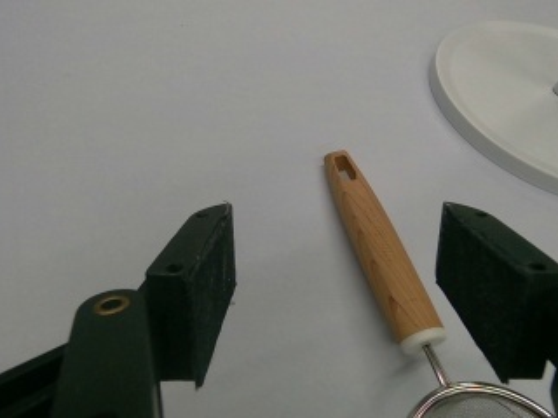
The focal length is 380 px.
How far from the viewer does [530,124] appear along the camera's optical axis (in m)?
0.256

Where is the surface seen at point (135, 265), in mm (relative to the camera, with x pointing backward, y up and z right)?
(-183, -27, -68)

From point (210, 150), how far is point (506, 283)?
0.188m

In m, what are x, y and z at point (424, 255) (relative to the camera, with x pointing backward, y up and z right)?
(-0.197, -0.025, 0.077)

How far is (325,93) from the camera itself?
0.892ft

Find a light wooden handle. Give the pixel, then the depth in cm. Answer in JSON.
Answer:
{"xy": [377, 249], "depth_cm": 17.3}

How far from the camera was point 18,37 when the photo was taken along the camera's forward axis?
0.285 m

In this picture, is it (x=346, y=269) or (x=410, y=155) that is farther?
(x=410, y=155)

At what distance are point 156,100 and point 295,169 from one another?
0.354ft

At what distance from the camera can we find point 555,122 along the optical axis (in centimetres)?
25.9

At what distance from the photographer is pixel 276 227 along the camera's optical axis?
0.201m

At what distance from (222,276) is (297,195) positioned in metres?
0.130

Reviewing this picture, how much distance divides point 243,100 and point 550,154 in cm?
20.8

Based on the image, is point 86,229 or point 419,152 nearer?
point 86,229

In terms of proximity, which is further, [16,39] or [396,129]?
[16,39]

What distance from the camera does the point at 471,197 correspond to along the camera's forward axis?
0.223 meters

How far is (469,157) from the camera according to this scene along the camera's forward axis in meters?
0.244

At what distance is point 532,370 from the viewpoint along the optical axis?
0.231 feet
